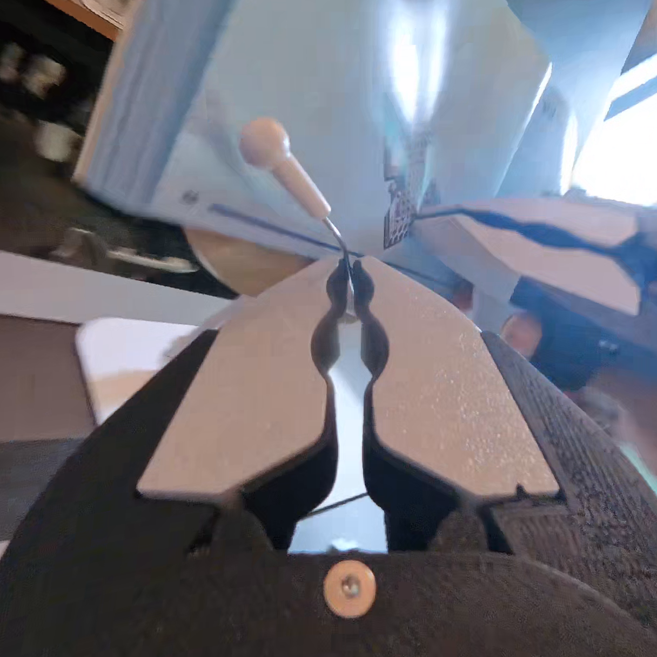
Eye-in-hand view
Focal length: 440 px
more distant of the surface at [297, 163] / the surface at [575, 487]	the surface at [297, 163]
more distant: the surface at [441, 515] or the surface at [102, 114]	the surface at [102, 114]
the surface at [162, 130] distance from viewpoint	0.10 meters
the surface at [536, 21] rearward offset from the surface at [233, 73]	0.08 meters
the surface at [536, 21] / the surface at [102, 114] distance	0.20 meters
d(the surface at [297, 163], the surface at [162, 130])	0.04 meters
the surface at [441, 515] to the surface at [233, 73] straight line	0.11 meters
